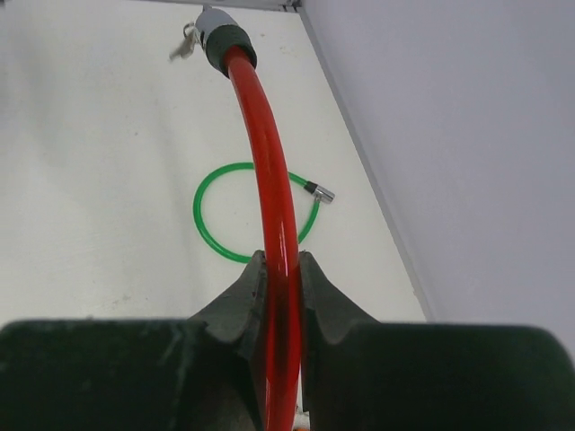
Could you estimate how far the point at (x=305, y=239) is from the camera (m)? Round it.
0.63 metres
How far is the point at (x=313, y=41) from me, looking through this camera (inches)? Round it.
32 inches
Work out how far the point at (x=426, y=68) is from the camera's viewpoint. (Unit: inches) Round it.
24 inches
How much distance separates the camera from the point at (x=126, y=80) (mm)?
600 millimetres
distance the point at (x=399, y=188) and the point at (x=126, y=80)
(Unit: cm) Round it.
55 centimetres
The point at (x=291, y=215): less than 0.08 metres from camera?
no
